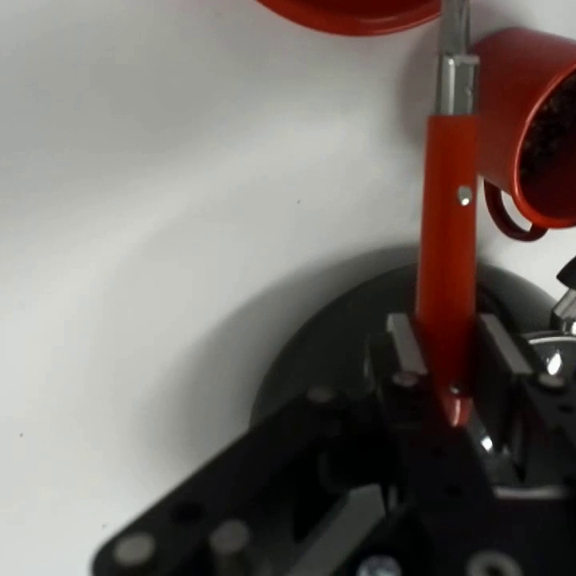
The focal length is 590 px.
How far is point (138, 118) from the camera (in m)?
0.277
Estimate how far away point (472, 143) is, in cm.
15.8
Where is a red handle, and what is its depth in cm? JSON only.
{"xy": [445, 306], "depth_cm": 15.8}
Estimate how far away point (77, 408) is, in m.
0.348
